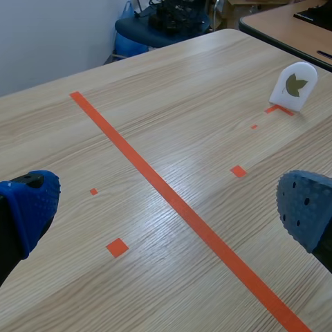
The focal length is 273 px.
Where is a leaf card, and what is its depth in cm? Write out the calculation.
Position in the image: (295, 86)
Opposite edges: (284, 106), (306, 63)
Apparent span = sqrt((306 - 284)**2 + (106 - 63)**2) = 48 px
Real span ~ 8.4 cm
Distance = focal length * real span / apparent span = 273 * 8.4 / 48 = 47.8 cm
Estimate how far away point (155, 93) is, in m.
0.54
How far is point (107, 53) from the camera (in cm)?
190.9
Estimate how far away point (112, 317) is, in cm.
27.4
